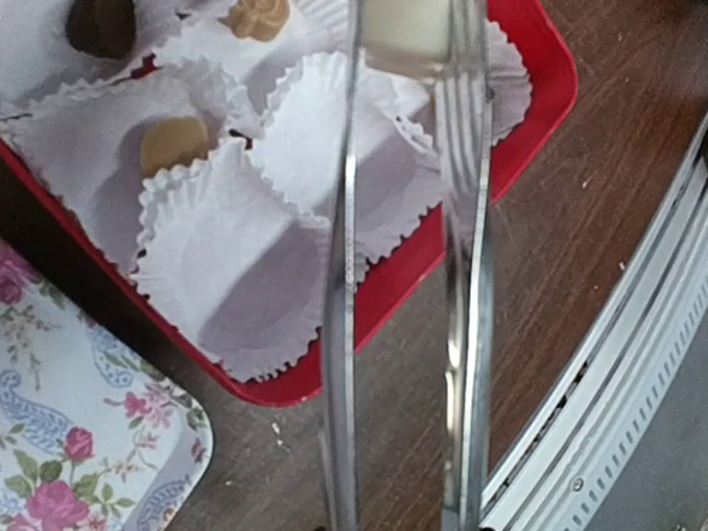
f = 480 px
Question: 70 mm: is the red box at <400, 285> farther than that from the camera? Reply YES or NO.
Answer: YES.

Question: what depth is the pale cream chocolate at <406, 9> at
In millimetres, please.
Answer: Roughly 75 mm from the viewpoint.

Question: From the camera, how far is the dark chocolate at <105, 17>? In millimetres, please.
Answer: It's 130 mm away.

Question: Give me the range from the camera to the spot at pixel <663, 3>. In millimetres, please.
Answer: I'd say 305 mm.

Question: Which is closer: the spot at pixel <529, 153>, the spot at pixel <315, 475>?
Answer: the spot at pixel <529, 153>

